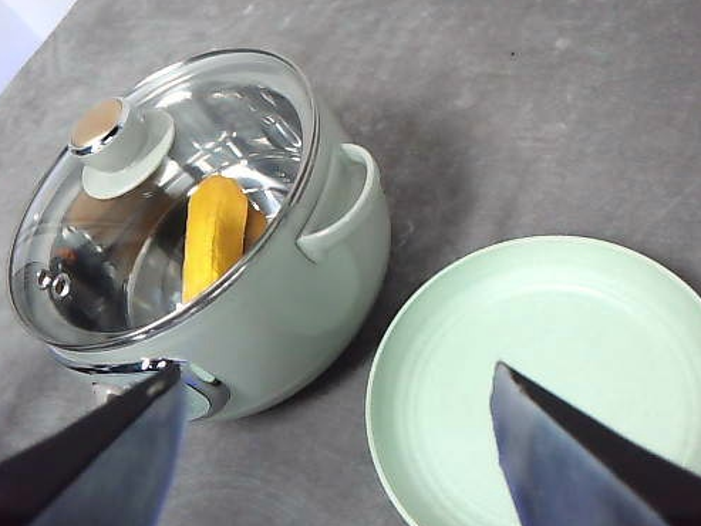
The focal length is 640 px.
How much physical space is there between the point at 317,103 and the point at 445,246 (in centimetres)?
14.5

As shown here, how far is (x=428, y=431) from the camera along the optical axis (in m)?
0.39

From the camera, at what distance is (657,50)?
0.47 meters

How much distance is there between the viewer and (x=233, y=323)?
1.165ft

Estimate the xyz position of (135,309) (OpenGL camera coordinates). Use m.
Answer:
(-0.158, -0.034, -0.471)

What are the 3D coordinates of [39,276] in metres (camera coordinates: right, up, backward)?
(-0.207, -0.009, -0.425)

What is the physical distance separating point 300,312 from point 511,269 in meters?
0.14

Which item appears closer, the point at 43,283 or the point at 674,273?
the point at 674,273

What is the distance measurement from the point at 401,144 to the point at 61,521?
0.48m

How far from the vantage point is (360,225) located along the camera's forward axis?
0.35m

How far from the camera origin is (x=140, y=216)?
48.1 cm

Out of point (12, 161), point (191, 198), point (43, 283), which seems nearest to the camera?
point (43, 283)

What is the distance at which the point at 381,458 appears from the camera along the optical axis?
378mm

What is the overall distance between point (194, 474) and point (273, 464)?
6.6cm

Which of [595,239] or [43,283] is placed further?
[43,283]

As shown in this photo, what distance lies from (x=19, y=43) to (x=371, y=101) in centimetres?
104.2

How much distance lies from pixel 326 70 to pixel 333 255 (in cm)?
32.2

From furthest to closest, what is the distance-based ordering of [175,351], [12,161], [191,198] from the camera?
1. [12,161]
2. [191,198]
3. [175,351]

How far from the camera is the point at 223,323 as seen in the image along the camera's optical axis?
35.2 centimetres

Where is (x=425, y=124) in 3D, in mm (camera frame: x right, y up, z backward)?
(63, 116, -537)

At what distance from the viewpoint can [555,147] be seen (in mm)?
466

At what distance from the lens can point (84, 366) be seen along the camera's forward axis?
14.88 inches

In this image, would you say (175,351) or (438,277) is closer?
(175,351)
